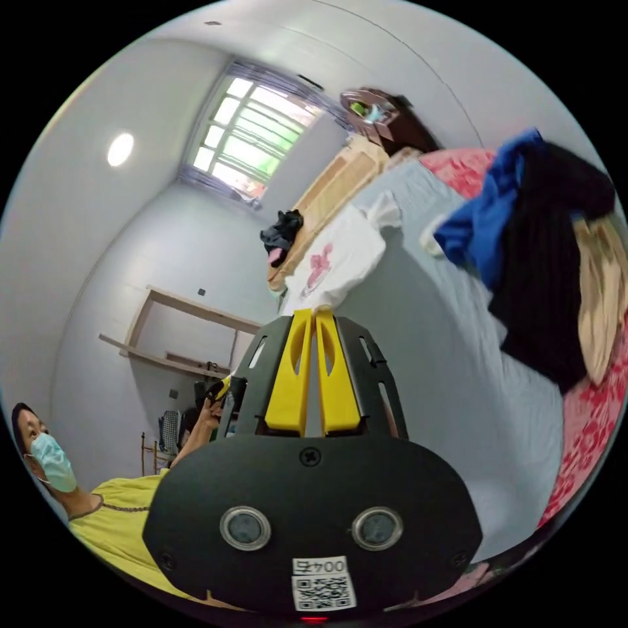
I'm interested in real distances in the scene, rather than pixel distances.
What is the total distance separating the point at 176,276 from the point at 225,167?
12.990 feet

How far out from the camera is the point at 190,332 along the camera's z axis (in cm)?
393.1

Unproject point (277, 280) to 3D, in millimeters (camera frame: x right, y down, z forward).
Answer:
(-703, -792, 3589)

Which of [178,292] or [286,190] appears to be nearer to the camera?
[178,292]

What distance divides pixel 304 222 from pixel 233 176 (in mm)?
3898

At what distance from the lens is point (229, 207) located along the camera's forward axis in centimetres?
526.5

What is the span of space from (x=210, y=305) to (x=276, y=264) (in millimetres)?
2004

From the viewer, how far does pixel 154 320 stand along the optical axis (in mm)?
3439

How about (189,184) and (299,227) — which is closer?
(299,227)

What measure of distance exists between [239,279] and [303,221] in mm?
2477

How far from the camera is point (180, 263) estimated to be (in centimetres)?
383.3

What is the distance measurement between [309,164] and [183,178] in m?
4.26

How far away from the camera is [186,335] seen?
389.1 cm

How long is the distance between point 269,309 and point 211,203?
13.805 ft

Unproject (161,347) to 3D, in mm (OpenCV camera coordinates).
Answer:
(-3570, 654, 3406)

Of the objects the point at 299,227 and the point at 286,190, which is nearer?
the point at 299,227

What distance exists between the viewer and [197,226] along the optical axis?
435.9 cm

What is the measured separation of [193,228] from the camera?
14.045ft

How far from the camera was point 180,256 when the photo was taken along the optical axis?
388.2 centimetres

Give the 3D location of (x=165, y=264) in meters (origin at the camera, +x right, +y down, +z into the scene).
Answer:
(-3.679, -1.387, 3.563)

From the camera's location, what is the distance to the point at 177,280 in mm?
3714
